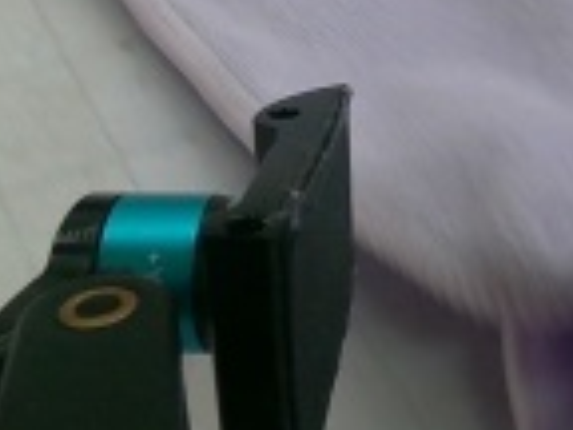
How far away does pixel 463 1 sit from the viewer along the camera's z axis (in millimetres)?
182

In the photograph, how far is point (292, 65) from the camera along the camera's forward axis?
168 mm

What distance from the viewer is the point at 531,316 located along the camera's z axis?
0.400 ft

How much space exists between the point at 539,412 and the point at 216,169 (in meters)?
0.070

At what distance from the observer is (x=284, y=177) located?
0.082 metres

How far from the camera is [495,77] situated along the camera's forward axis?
0.562ft

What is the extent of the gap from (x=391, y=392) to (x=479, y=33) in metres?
0.081

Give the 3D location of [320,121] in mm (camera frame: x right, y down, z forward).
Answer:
(4, -10, 94)

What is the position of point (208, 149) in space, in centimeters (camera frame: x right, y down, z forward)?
(-1.3, -1.2, 15.8)

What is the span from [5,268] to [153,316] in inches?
3.04

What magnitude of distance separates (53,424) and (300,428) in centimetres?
2.4

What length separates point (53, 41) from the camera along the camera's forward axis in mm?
168

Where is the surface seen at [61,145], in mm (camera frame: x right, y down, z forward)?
(-37, -12, 155)

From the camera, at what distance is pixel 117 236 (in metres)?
0.082

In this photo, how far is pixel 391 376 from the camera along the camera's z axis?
0.138m

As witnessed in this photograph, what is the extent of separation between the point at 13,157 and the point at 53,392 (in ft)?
0.314

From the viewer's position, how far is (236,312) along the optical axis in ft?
0.247
